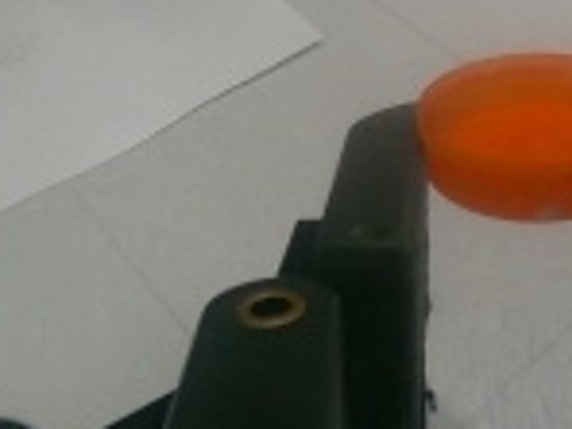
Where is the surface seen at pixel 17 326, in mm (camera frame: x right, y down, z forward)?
(-49, 20, 173)

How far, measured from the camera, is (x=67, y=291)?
0.176m

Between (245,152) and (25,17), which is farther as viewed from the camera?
(25,17)

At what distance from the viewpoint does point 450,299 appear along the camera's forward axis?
0.163 m

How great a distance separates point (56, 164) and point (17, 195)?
0.41 inches

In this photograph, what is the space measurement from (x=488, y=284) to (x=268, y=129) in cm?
6.4

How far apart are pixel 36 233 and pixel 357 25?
92 millimetres

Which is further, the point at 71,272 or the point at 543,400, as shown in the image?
the point at 71,272

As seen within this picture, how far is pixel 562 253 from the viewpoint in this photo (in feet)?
0.544

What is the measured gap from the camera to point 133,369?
164mm

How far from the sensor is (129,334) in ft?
0.553

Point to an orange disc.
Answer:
(539, 133)

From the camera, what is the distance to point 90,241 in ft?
0.602

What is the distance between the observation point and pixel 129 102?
209mm

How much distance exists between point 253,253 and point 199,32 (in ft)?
0.241

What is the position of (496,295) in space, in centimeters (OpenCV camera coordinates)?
(4.1, 1.6, 16.2)

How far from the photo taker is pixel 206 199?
18.7cm
